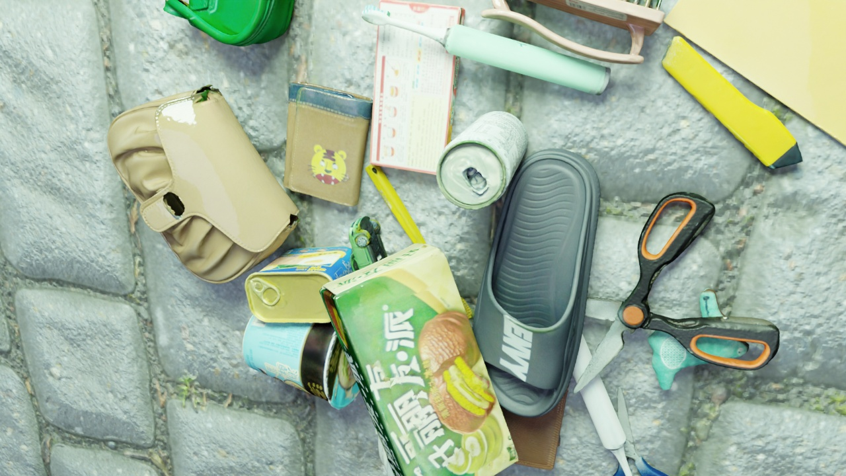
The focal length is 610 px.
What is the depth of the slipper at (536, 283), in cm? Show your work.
Opposite edges: (553, 149), (515, 415)
Physical size parallel to the image plane: about 25.4 cm
Size in pixels = sqrt((553 - 515)^2 + (415 - 149)^2) = 269 px
Depth = focal length * physical size / size in pixels = 610 * 25.4 / 269 = 57.6 cm
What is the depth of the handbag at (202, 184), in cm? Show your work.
Opposite edges: (145, 103), (253, 267)
Physical size parallel to the image plane: about 20.6 cm
Size in pixels = sqrt((253 - 145)^2 + (267 - 103)^2) = 196 px
Depth = focal length * physical size / size in pixels = 610 * 20.6 / 196 = 64.1 cm
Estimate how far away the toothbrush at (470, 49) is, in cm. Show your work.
Opposite edges: (362, 13), (608, 82)
Physical size parallel to the image plane: about 22.5 cm
Size in pixels = sqrt((608 - 362)^2 + (82 - 13)^2) = 255 px
Depth = focal length * physical size / size in pixels = 610 * 22.5 / 255 = 53.8 cm
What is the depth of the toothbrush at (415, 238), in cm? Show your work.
Opposite edges: (371, 164), (468, 317)
Physical size parallel to the image plane: about 18.6 cm
Size in pixels = sqrt((468 - 371)^2 + (317 - 164)^2) = 181 px
Depth = focal length * physical size / size in pixels = 610 * 18.6 / 181 = 62.7 cm
